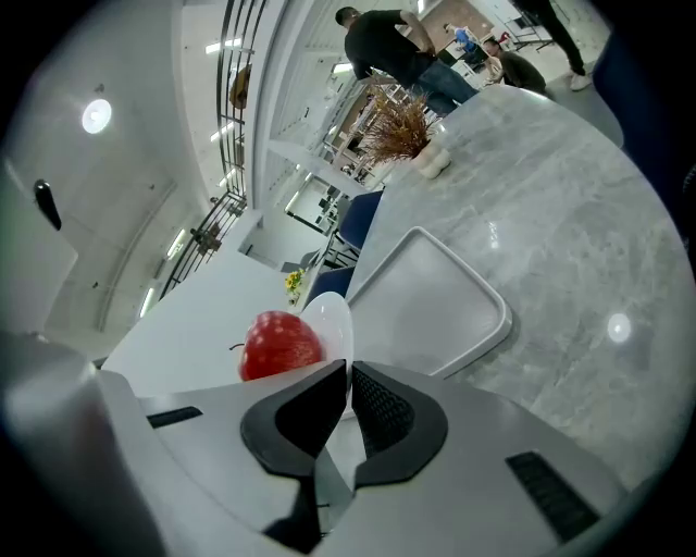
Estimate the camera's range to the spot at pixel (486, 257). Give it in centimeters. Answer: 18.4 cm
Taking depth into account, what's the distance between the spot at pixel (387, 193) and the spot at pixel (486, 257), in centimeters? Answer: 57.1 cm
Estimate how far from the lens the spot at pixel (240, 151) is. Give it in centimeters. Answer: 264.5 cm
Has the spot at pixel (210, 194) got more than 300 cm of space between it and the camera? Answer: yep
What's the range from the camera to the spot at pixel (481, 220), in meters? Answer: 0.209 m
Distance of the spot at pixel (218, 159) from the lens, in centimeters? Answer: 365.9 cm
